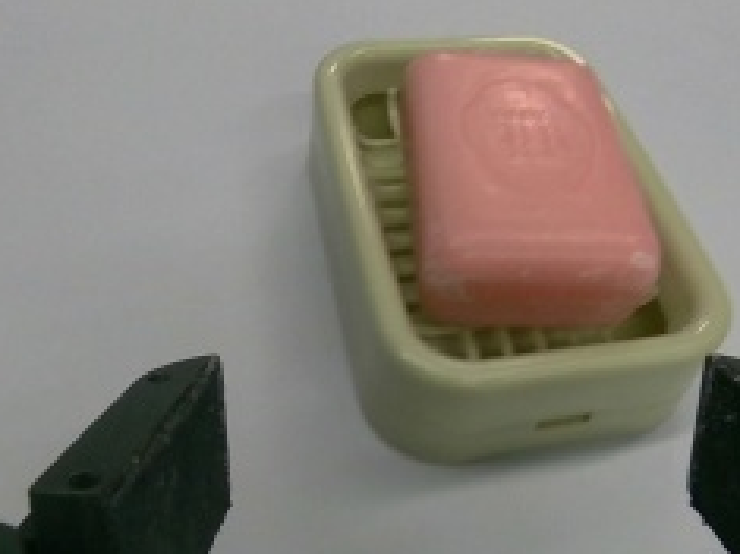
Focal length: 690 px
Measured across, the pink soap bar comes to 54 millimeters.
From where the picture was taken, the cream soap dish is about 146 millimeters away.
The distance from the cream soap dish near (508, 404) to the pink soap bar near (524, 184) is 50 millimeters.
